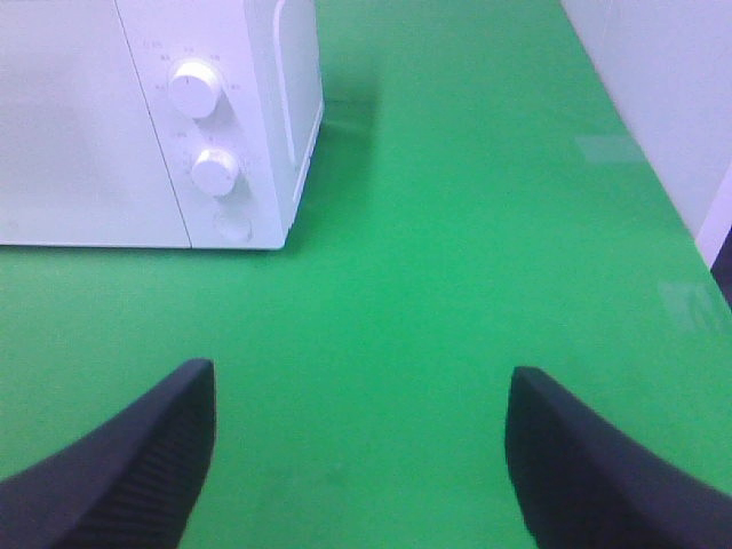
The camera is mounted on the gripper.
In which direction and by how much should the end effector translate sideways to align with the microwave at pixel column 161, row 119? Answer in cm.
Maybe 16 cm left.
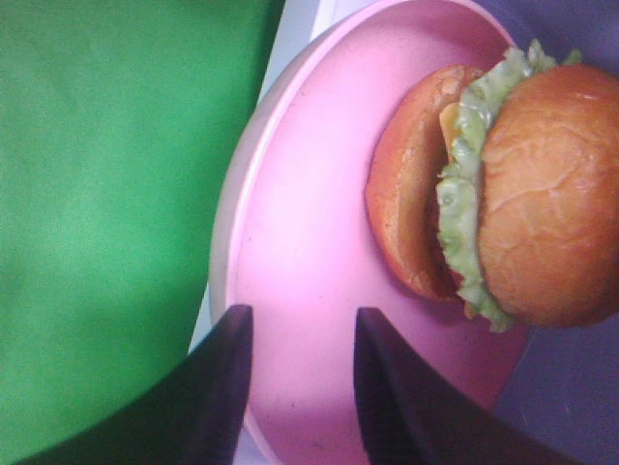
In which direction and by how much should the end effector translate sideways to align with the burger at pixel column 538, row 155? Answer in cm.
Maybe 8 cm right.
